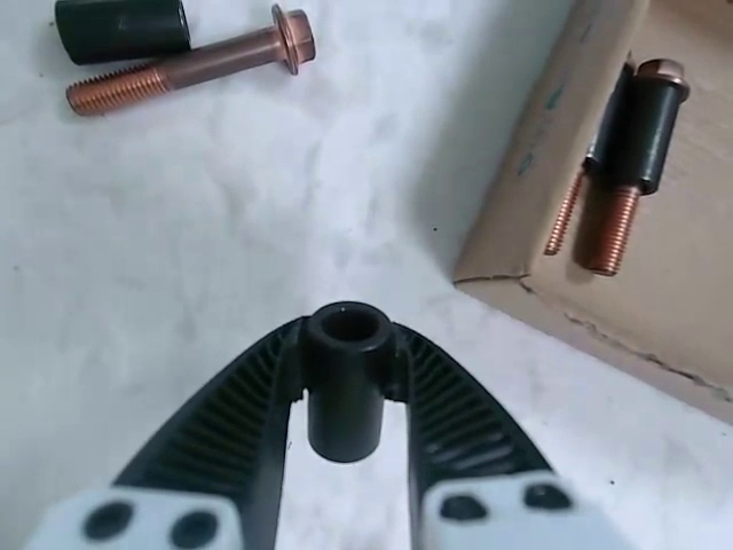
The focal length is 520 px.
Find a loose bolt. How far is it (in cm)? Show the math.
Pixel: (189, 69)
Endpoints: (73, 83), (311, 34)
Span in pixels = sqrt((311 - 73)^2 + (83 - 34)^2) = 243 px
Real span ≈ 7.0 cm
Distance from the camera = focal length * real span / span in pixels = 520 * 7.0 / 243 = 15.0 cm
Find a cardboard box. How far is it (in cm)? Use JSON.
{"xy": [515, 172], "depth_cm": 15.5}
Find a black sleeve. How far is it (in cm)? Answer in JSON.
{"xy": [345, 401], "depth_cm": 12.2}
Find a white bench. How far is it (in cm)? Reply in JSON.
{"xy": [230, 229], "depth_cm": 15.8}
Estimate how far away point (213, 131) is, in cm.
16.0
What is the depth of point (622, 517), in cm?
17.0
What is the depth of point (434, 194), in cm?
16.9
